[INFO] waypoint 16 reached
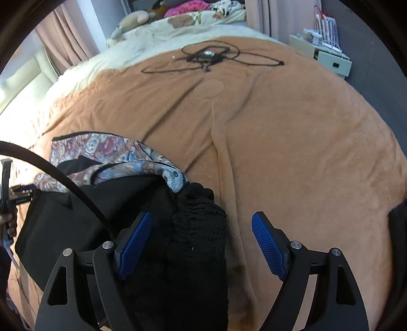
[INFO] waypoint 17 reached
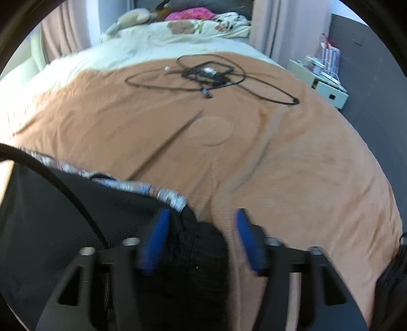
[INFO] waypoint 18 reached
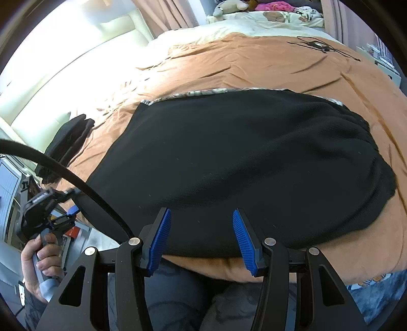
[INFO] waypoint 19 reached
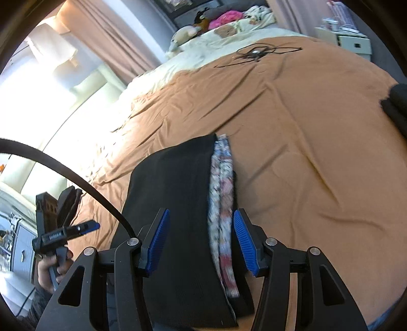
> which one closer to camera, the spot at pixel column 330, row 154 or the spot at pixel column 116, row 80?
The spot at pixel column 330, row 154.
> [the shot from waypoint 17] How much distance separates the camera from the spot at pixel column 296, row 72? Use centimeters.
86.3 cm.
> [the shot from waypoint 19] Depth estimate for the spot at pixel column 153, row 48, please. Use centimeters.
118.8 cm.
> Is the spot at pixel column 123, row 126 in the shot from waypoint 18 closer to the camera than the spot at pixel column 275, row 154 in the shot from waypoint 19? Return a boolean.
False
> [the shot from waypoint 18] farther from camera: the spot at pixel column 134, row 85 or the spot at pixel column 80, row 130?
The spot at pixel column 134, row 85.
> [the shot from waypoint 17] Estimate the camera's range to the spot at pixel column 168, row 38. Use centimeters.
83.2 cm.
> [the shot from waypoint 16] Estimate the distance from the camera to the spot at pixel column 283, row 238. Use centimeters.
7.7 cm.
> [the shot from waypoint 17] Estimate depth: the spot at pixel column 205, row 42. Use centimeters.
87.8 cm.
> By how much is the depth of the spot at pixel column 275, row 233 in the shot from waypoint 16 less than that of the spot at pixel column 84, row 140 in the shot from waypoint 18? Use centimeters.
41.5 cm.
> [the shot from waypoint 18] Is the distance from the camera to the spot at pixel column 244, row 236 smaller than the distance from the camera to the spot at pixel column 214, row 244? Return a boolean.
True
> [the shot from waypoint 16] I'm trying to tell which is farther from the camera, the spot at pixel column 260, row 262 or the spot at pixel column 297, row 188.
The spot at pixel column 297, row 188.
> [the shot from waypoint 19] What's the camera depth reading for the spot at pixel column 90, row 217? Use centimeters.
40.7 cm.
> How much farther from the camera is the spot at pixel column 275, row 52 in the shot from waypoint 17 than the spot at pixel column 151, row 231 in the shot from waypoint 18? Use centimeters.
75.1 cm.
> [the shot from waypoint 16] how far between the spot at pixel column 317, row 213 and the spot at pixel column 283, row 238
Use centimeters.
16.9 cm.
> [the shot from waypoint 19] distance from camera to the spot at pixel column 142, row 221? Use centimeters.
24.2 cm.
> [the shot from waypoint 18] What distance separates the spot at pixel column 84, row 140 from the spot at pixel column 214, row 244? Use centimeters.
61.6 cm.
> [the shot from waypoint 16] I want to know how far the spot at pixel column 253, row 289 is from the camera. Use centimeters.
15.1 cm.
